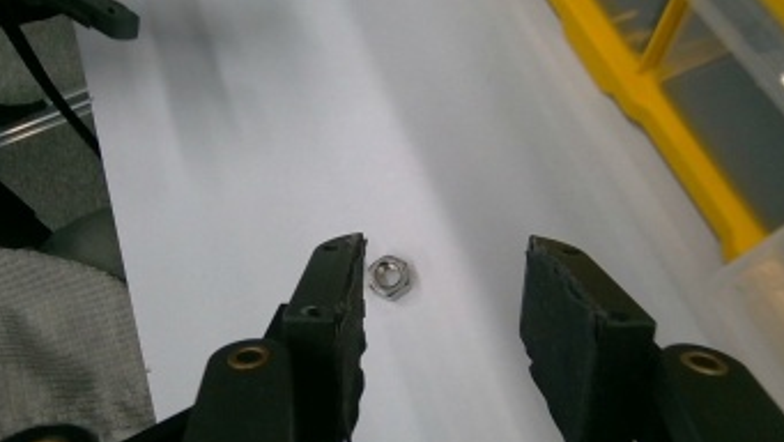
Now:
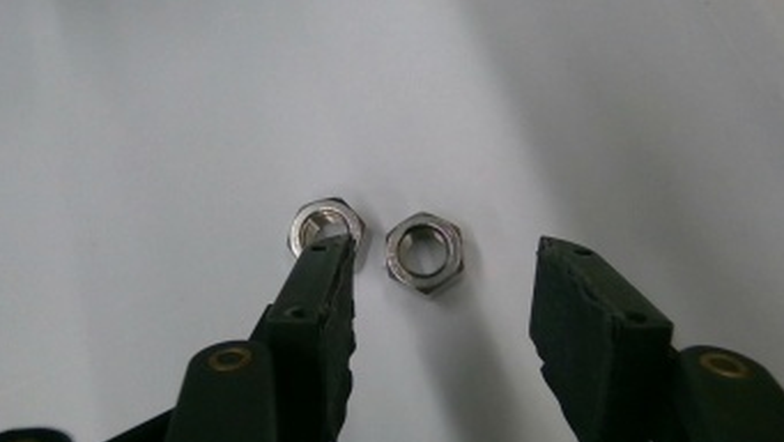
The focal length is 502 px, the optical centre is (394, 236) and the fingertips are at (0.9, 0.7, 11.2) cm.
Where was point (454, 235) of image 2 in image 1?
[403, 267]
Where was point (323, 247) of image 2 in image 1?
[334, 247]
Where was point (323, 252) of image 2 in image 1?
[335, 251]
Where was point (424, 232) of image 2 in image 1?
[387, 266]
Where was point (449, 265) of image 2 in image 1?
[401, 282]
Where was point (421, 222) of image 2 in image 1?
[386, 260]
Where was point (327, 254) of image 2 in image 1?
[339, 254]
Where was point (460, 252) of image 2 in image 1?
[407, 275]
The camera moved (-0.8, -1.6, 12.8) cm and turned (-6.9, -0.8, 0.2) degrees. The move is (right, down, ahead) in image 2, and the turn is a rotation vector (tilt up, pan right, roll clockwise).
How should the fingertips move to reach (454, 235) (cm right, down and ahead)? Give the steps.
Same point in image 1: (403, 267)
Lens distortion: small
With the camera's turn undone = (403, 267) rotated by (6.9, 0.8, -0.2) degrees = (410, 206)
Shift in x = 410 - 454 = -44 px
Pixels from centre = 410 - 394 = 16 px
Depth = (focal length * move right - pixels from centre * move ahead) / shift = (502 * (-0.8) - 16 * 12.8) / (-44) = (-401.6 - 204.8) / (-44) = -606.4 / (-44) = 13.8 cm
Right of the camera = (x - centre x) * depth / focal length = (454 - 394) * 13.8 / 502 = 1.6 cm
Down from the camera = (y - centre y) * depth / focal length = (235 - 236) * 13.8 / 502 = 0.0 cm
Offset = (right, down, depth) - fingertips = (1.6, 0.0, 13.8) - (0.9, 0.7, 11.2) = (0.7, -0.7, 2.6) cm
Between the fingers? no
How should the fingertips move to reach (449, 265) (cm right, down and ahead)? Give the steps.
Same point in image 1: (401, 282)
Lens distortion: small
With the camera's turn undone = (401, 282) rotated by (6.9, 0.8, -0.2) degrees = (408, 221)
Shift in y = 221 - 265 = -44 px
Pixels from centre = 221 - 236 = -15 px
Depth = (focal length * move down - pixels from centre * move ahead) / shift = (502 * (-1.6) - (-15) * 12.8) / (-44) = (-803.2 - (-192)) / (-44) = -611.2 / (-44) = 13.9 cm
Right of the camera = (x - centre x) * depth / focal length = (449 - 394) * 13.9 / 502 = 1.5 cm
Down from the camera = (y - centre y) * depth / focal length = (265 - 236) * 13.9 / 502 = 0.8 cm
Offset = (right, down, depth) - fingertips = (1.5, 0.8, 13.9) - (0.9, 0.7, 11.2) = (0.6, 0.1, 2.7) cm
Between the fingers? no
